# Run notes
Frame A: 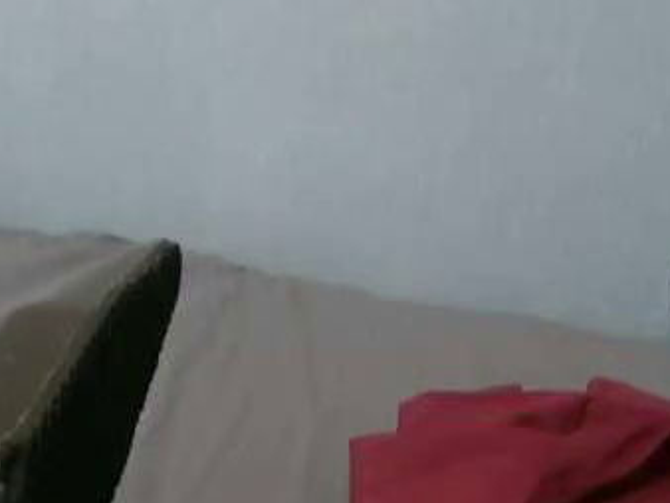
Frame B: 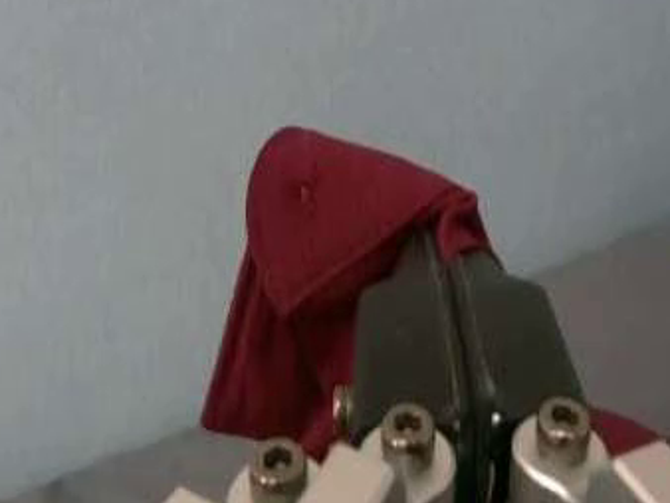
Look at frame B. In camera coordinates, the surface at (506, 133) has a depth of 48.4 cm.
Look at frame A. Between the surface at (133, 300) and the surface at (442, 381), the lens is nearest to the surface at (133, 300).
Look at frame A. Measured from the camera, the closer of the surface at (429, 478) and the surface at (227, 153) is the surface at (429, 478).
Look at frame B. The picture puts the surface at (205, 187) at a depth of 46.2 cm.
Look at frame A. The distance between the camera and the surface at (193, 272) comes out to 75.8 cm.
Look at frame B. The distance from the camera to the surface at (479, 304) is 11.6 cm.
